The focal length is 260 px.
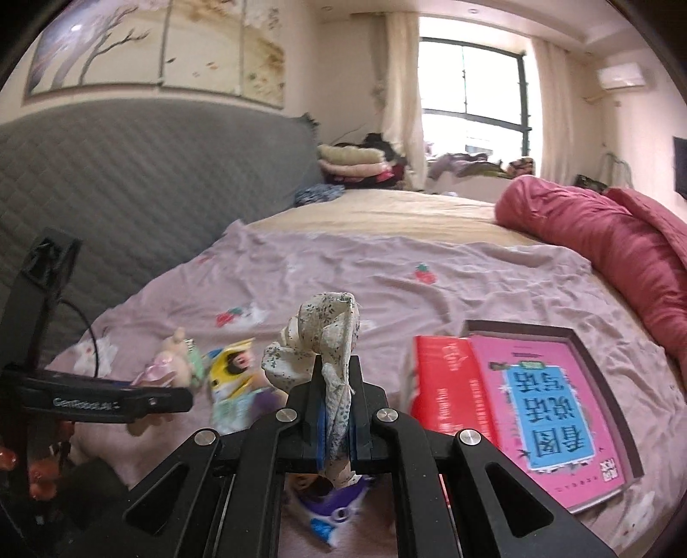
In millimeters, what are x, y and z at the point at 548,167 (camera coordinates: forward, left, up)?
(2007, -2337, 1407)

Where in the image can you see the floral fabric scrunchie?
[320, 340]

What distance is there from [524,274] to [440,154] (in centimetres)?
268.9

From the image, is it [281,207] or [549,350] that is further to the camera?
[281,207]

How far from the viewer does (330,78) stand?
7.380 ft

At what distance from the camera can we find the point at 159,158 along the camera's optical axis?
587 millimetres

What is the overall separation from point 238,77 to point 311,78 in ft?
4.364

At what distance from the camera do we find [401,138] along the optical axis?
2.397 m

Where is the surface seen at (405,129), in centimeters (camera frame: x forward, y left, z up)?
(232.8, -69.9, 171.9)

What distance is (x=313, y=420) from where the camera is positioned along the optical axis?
7.7cm

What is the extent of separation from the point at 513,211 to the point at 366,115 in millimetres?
2223

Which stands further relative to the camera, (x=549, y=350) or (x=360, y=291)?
(x=360, y=291)

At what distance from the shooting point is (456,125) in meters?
2.772

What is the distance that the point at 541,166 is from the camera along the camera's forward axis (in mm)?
2035

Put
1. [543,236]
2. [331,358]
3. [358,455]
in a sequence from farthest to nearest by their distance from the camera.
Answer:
[543,236] > [331,358] > [358,455]

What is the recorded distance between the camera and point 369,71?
214.5 centimetres

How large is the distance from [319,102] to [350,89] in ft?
1.339

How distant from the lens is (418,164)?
2.354m
